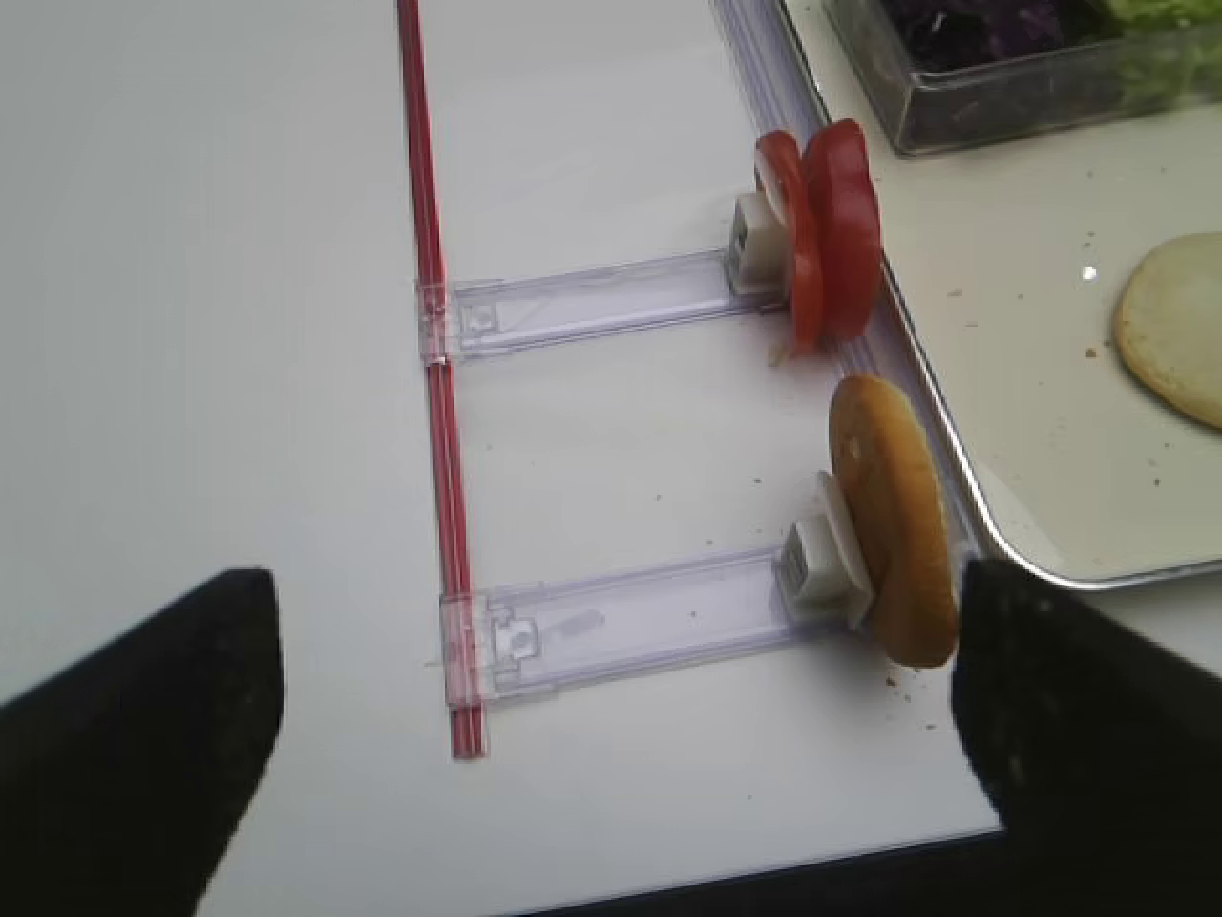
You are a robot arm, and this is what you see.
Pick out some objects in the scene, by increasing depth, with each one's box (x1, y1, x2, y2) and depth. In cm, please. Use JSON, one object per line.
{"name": "round flat bread", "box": [831, 376, 959, 667], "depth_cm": 25.8}
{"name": "white plastic block", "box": [777, 472, 873, 629], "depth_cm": 28.9}
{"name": "red strip", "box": [397, 0, 485, 758], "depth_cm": 31.5}
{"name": "red tomato slice", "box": [802, 120, 882, 340], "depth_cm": 34.7}
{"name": "red tomato slice", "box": [756, 132, 825, 353], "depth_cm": 35.8}
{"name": "round flat bread", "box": [1113, 233, 1222, 428], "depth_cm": 36.5}
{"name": "white plastic block", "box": [727, 191, 790, 294], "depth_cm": 36.8}
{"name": "clear plastic container", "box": [827, 0, 1222, 155], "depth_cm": 40.5}

